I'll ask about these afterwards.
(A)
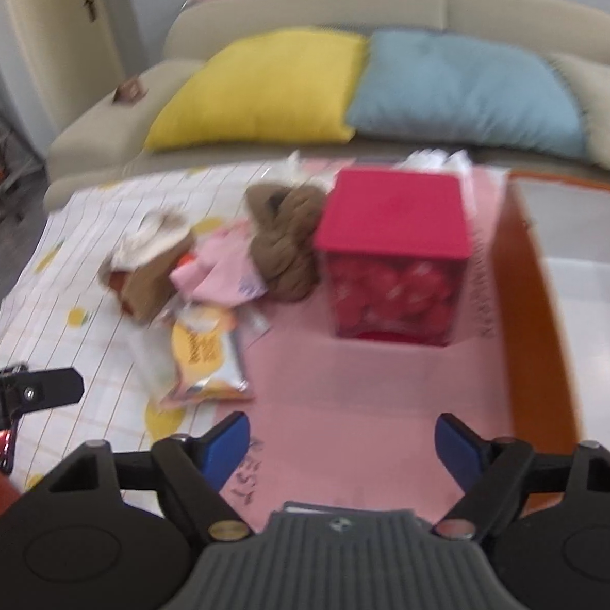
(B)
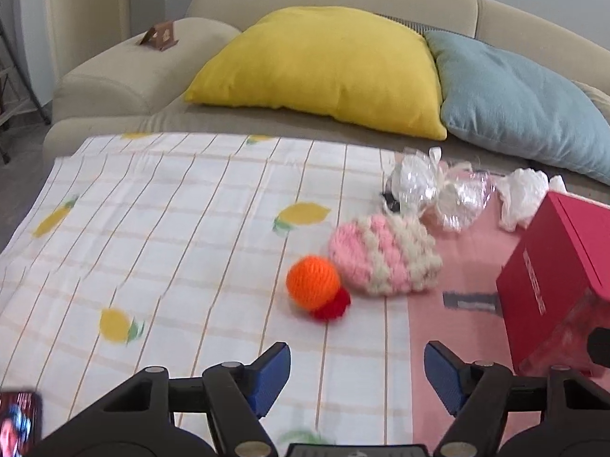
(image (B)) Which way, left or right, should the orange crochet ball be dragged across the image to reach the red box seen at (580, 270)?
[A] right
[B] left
A
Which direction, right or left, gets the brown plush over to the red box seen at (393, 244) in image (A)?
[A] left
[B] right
B
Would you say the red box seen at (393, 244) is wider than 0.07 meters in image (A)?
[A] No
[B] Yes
B
